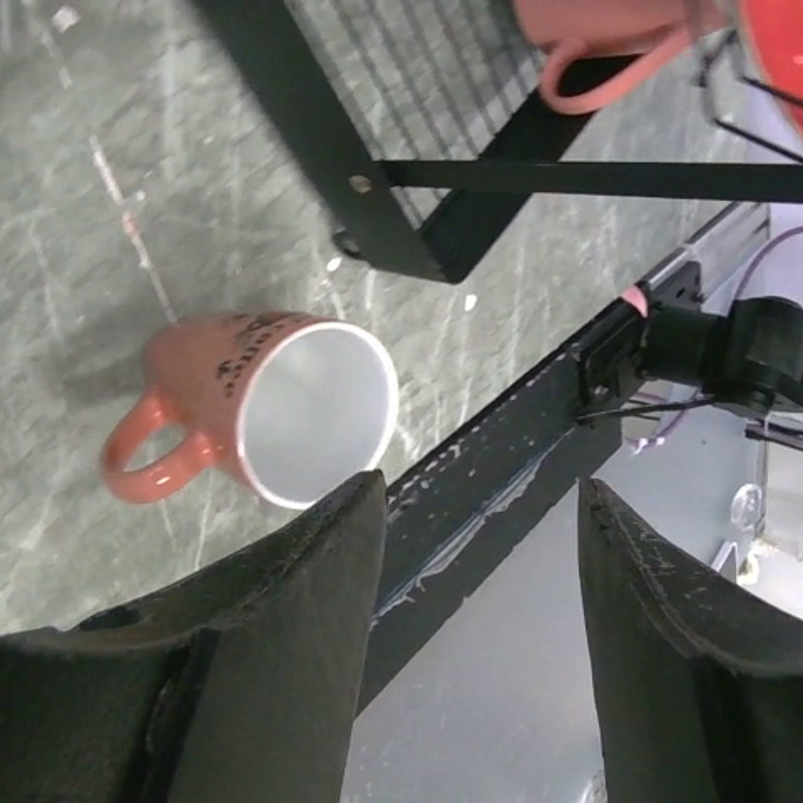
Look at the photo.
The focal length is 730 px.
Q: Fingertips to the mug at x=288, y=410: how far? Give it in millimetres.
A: 186 mm.
